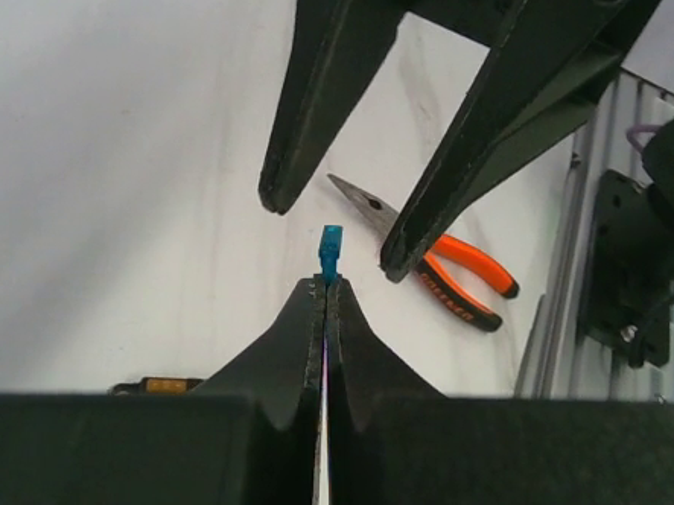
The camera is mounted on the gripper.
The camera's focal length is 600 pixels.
The tiny blue fuse at column 330, row 251 and point column 315, row 244: which of them is farther from the lens?
point column 315, row 244
Check the photo: how much farther is point column 270, row 8 than point column 659, row 216?
approx. 12 cm
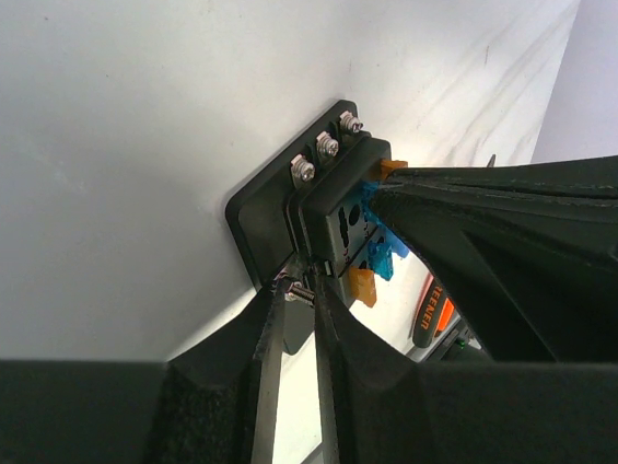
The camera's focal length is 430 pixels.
The fuse box at column 318, row 204 and the orange fuse at column 361, row 286: which of them is farther from the lens?
the orange fuse
Check the photo: how much farther is point column 436, row 127 than point column 584, row 174?
approx. 15 cm
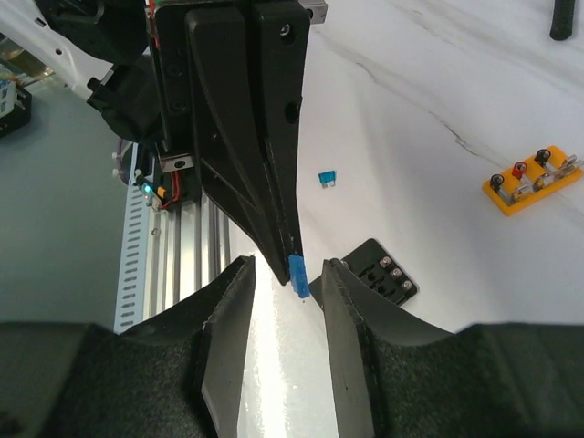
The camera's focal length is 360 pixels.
The loose blue fuse at column 328, row 179 and the orange block at column 531, row 181: which of them is farther from the lens?
the loose blue fuse
Check the photo: how much farther is point column 32, row 159 than point column 199, row 132?
approx. 48 cm
